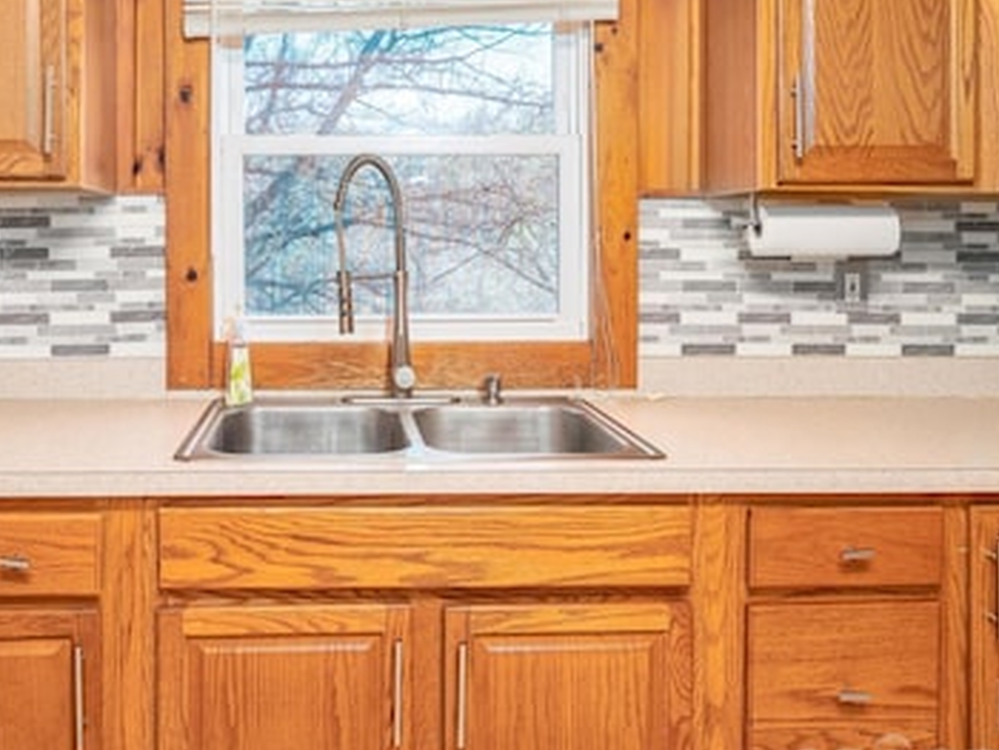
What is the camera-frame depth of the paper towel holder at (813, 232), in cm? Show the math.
Opposite edges: (743, 232), (902, 234)
Actual size across the line of sight ≈ 31.9 cm
Size in pixels = √((902 - 743)² + (234 - 232)²) = 159 px
Focal length ≈ 1060 px
Depth = focal length × actual size / size in pixels = 1060 × 31.9 / 159 = 212.7 cm
